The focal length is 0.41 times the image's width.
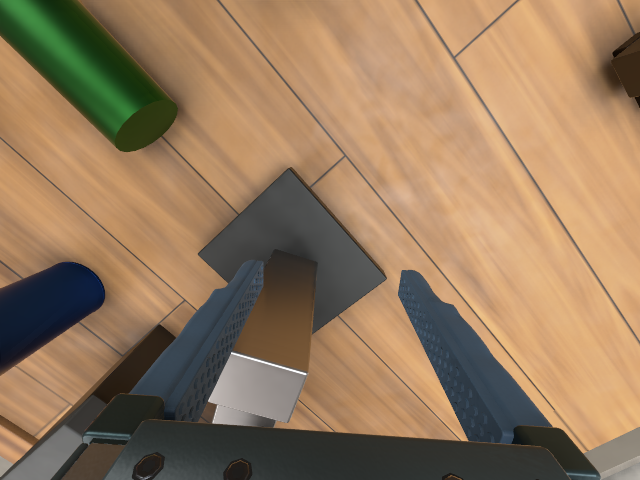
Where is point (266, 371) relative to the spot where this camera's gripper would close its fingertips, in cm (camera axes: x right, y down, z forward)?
(-3.6, 4.9, -1.5)

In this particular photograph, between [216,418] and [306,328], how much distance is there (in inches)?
4.62

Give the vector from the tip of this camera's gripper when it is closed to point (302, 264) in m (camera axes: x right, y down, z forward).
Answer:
(-0.025, 0.002, 0.117)

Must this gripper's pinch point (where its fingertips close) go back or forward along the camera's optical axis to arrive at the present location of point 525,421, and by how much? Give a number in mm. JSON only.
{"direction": "back", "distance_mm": 96}

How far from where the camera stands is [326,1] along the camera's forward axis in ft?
0.81

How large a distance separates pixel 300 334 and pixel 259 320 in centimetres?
2.8

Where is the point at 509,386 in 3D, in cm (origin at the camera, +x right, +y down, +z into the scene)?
(5.6, 4.3, 8.2)

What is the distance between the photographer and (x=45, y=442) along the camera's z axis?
0.22m

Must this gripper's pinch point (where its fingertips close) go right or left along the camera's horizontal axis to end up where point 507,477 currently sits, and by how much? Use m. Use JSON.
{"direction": "right", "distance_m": 0.026}

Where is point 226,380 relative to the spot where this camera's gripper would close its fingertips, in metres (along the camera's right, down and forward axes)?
(-0.059, 0.055, -0.012)

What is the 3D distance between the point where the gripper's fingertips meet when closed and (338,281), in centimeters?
14.6

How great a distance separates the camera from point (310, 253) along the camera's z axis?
0.987ft

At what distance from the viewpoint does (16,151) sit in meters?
0.30

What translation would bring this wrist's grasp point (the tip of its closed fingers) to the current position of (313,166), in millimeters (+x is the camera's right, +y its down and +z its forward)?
(-14, -100, 126)

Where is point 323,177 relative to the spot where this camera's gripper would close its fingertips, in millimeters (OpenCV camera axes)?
(-3, -89, 129)

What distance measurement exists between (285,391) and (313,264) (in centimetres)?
14.9

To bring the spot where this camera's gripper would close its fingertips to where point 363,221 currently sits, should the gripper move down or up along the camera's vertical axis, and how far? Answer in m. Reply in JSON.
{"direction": "up", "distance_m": 0.043}

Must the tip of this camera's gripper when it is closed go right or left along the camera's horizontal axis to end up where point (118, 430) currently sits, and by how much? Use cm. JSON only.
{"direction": "left", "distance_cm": 5.0}

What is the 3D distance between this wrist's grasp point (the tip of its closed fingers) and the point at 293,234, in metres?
0.14

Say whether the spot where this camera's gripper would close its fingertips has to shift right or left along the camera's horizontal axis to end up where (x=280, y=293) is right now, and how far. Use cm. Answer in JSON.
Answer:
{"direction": "left", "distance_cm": 3.8}
